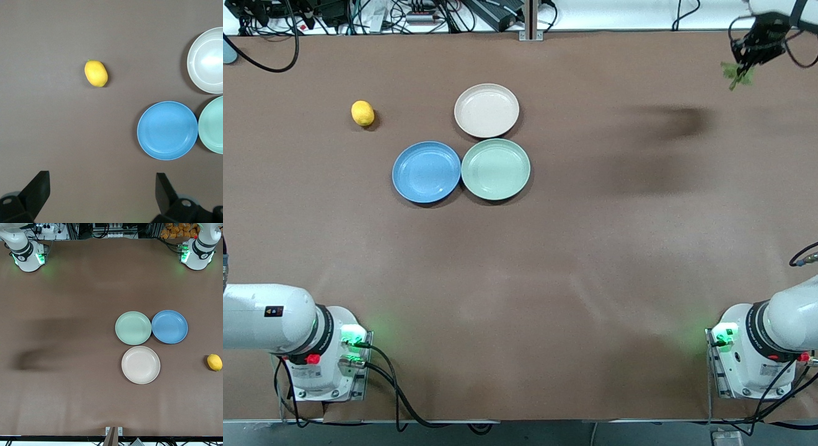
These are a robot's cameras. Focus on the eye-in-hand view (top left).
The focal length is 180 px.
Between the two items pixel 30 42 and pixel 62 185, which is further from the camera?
pixel 62 185

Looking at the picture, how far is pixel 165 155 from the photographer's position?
60.6cm

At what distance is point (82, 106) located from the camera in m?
0.604

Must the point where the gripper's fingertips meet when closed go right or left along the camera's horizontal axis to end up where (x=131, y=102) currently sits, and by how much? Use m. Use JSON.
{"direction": "right", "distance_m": 0.073}

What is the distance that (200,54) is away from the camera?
558 mm

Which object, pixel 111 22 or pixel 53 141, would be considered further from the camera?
pixel 53 141

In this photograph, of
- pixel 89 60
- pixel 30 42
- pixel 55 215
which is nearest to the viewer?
pixel 89 60

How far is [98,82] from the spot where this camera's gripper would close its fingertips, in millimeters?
399

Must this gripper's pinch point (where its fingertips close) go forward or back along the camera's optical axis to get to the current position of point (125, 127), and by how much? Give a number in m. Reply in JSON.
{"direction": "forward", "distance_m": 0.446}

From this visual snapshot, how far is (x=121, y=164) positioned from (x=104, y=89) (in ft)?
0.879

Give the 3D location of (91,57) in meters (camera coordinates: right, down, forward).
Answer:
(-0.063, -0.175, 0.580)

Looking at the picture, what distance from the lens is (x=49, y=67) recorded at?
58.9 centimetres

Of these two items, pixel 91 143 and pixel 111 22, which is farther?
pixel 91 143

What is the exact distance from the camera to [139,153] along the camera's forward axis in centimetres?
62.1

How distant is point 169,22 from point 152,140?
0.379 meters

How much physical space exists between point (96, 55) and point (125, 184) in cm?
45.8

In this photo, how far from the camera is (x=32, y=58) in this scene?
587mm

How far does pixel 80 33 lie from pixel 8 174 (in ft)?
1.819

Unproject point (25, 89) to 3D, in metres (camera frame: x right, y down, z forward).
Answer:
(-0.285, -0.075, 0.602)

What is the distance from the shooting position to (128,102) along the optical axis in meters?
0.597

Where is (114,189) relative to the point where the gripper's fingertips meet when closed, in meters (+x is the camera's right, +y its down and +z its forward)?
(0.017, 0.218, 0.480)

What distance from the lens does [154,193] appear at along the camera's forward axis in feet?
2.099

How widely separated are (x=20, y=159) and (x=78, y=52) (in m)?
0.424

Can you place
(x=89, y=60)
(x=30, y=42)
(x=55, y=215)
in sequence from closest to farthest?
(x=89, y=60)
(x=30, y=42)
(x=55, y=215)

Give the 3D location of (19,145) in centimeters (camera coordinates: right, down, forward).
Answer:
(-32.5, 11.8, 63.2)

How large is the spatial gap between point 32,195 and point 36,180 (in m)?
0.015

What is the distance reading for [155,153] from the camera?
60.7 centimetres
